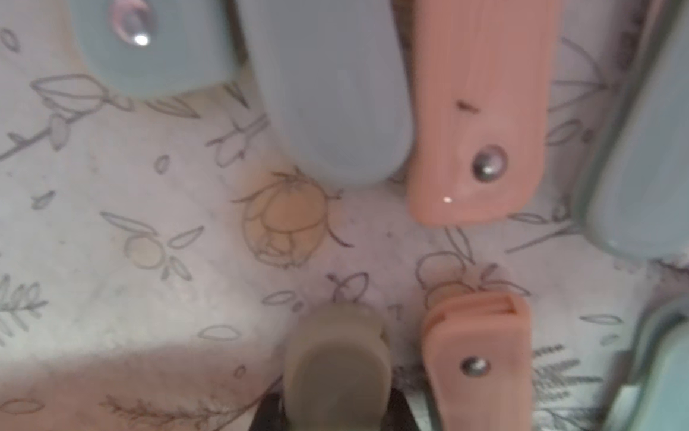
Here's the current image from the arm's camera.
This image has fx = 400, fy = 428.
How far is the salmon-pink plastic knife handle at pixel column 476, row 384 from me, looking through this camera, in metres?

0.088 m or so.

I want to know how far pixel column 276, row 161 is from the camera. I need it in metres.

Roughly 0.070 m from the viewpoint.

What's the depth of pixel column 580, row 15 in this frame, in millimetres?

It's roughly 62 mm from the lens.

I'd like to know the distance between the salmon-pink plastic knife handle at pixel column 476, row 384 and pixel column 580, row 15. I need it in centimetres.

Around 6.8 cm, point to point.

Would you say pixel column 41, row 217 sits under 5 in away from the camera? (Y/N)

Y

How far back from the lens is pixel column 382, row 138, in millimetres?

I'd say 61 mm.

